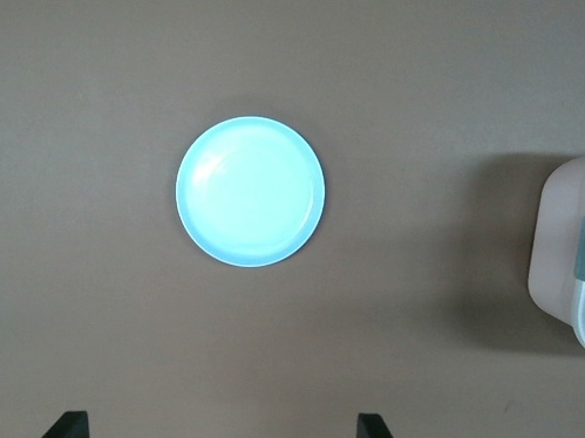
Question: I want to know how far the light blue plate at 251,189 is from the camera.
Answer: roughly 574 millimeters

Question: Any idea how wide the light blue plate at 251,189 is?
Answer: roughly 185 millimeters

